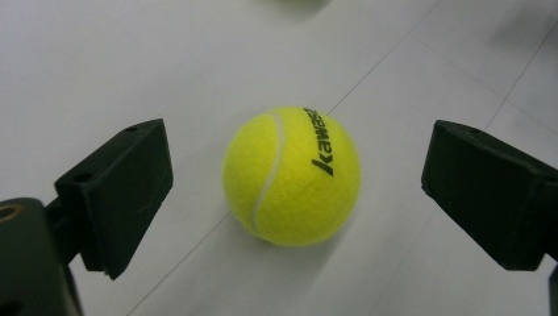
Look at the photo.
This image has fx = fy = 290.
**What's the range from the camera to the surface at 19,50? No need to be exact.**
About 190mm

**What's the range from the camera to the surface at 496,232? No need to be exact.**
About 70mm

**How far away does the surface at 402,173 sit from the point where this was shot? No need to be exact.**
About 187mm

